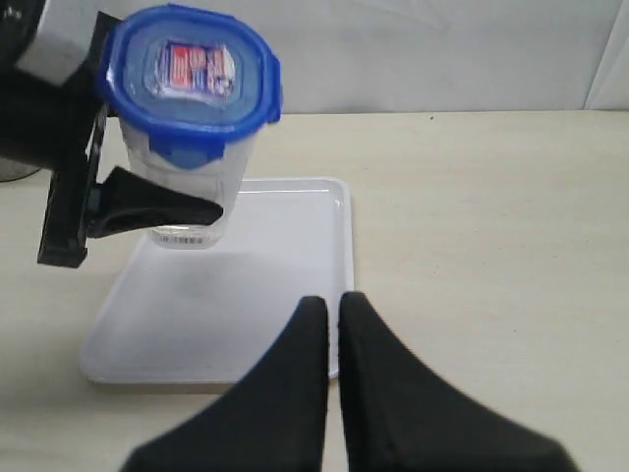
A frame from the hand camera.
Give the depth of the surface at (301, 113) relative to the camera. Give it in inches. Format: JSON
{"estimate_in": 27.3}
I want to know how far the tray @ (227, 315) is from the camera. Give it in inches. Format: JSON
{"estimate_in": 15.0}
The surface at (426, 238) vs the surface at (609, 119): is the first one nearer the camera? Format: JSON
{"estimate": true}
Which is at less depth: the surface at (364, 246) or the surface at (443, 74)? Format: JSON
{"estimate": "surface at (364, 246)"}
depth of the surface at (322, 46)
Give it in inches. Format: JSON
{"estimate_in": 24.8}
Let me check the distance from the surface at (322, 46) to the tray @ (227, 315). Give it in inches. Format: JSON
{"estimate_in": 15.6}
